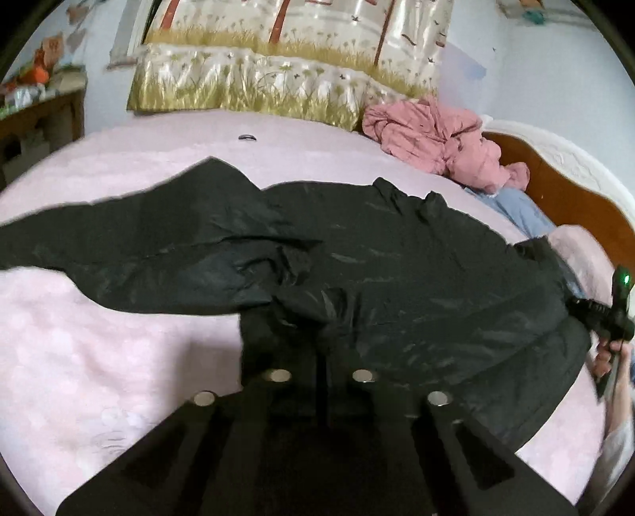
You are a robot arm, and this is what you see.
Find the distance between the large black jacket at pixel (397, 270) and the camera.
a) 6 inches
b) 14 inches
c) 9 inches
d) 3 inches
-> c
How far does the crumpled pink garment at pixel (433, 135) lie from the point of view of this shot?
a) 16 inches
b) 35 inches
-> b
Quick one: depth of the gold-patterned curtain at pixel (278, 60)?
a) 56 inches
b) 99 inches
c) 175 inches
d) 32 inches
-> d
